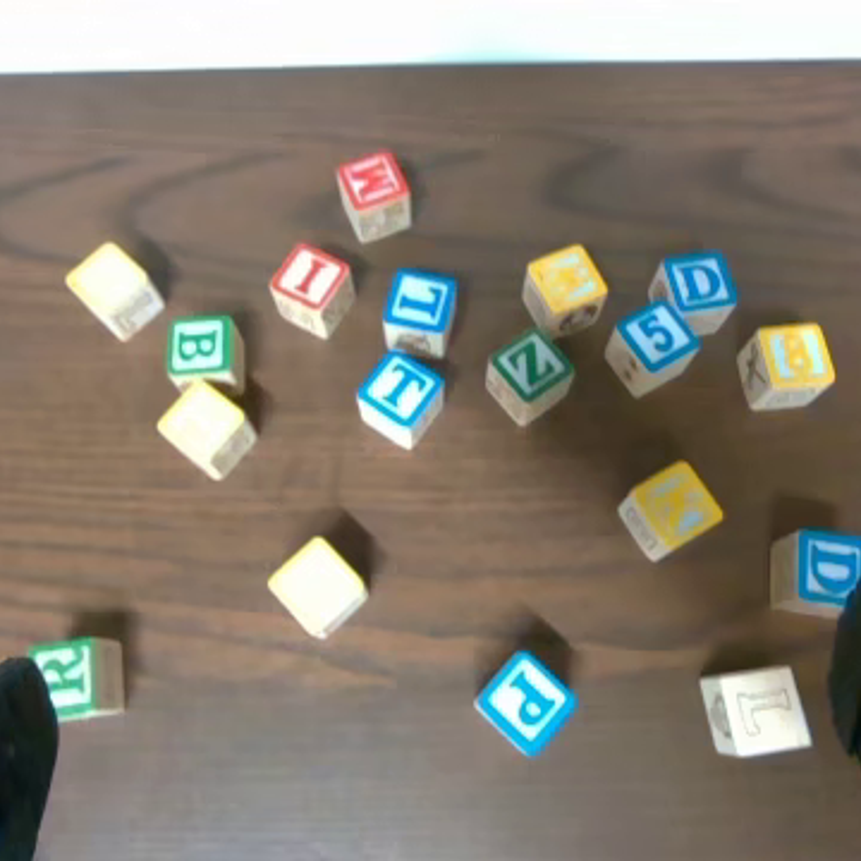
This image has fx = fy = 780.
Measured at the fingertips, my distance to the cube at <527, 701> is 232 mm.
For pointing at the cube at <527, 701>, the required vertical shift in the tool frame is down.
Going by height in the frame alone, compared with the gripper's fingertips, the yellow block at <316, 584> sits higher.
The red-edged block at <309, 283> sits 306 mm from the gripper's fingertips.
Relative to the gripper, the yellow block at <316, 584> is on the left.
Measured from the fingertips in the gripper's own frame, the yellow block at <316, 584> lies 48 mm left, 126 mm down and 199 mm forward.
